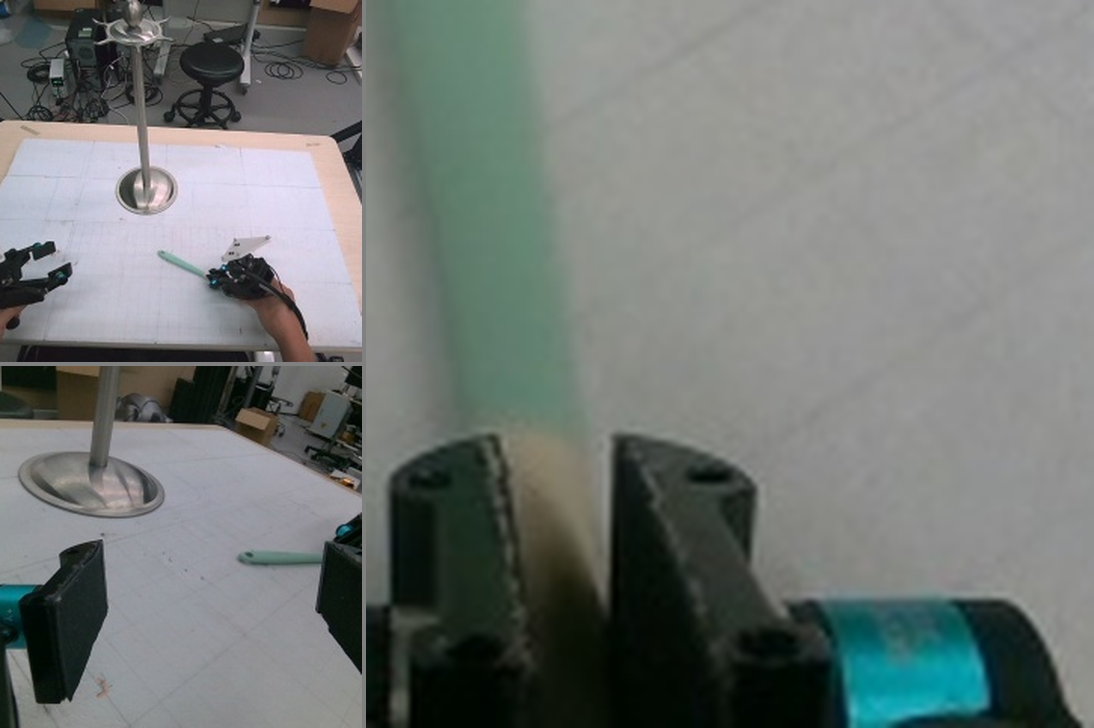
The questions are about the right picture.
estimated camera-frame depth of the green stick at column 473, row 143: 133 mm
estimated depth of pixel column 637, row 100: 137 mm
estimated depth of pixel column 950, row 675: 82 mm
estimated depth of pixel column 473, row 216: 129 mm
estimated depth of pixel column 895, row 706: 81 mm
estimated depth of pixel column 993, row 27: 147 mm
